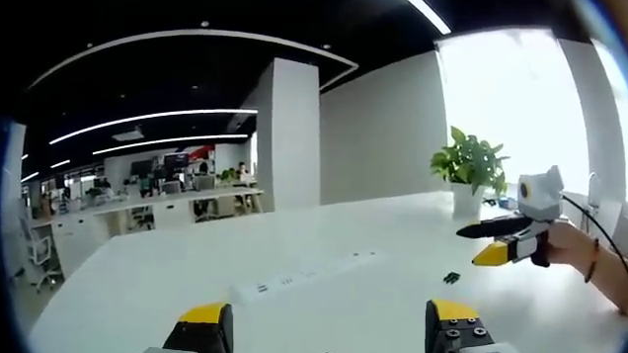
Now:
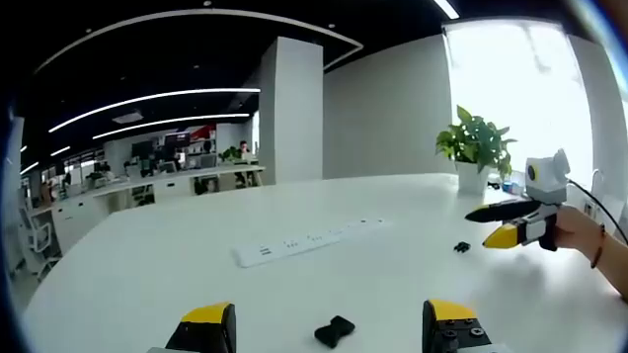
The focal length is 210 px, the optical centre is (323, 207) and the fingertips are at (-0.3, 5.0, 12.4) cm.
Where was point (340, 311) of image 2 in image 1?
[329, 349]
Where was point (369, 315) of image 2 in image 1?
[359, 350]
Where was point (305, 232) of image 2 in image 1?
[300, 268]
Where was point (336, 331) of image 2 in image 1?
out of view
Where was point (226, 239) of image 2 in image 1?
[224, 274]
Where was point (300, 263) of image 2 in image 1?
[294, 299]
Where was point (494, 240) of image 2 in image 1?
[484, 257]
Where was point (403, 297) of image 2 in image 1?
[393, 329]
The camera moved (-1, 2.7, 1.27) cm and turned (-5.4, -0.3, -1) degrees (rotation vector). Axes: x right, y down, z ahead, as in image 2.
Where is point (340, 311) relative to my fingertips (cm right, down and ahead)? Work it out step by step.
Same point in image 1: (329, 349)
Lens distortion: too large to triangulate
Depth by eye ~ 17.2 cm
Right of the camera ~ 1.6 cm
Down from the camera ~ 9.4 cm
Offset = (right, down, depth) - fingertips = (1.6, 9.4, 17.2) - (-0.3, 5.0, 12.4) = (1.9, 4.4, 4.8) cm
Would the fingertips close on that exact spot? no
